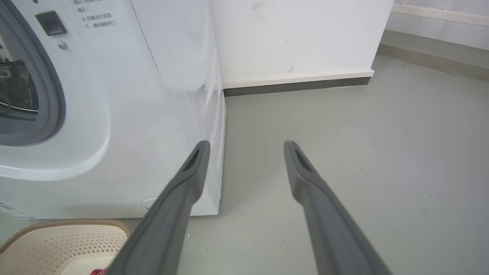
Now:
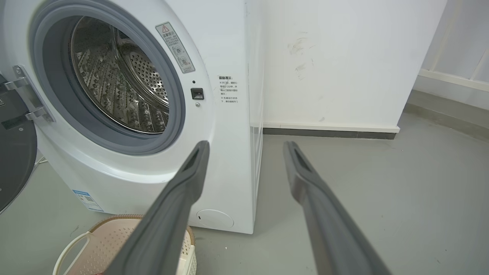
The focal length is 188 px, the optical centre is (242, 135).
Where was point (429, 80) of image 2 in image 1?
[403, 16]
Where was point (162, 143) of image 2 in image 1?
[46, 122]
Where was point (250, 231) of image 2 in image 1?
[215, 212]
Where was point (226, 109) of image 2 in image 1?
[101, 42]
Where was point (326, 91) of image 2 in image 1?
[292, 33]
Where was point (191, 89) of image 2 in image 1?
[38, 16]
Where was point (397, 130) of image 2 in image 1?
[371, 73]
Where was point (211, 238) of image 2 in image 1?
hidden
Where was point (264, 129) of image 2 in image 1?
[225, 90]
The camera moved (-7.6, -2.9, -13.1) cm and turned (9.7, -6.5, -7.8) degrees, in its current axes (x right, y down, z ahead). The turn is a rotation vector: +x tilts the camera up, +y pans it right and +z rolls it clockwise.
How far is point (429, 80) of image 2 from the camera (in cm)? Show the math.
In image 1: (403, 16)
Lens distortion: too large to triangulate
Estimated depth ≈ 120.5 cm
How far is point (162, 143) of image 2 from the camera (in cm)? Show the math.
In image 1: (46, 122)
Lens distortion: too large to triangulate
Estimated depth ≈ 43.6 cm
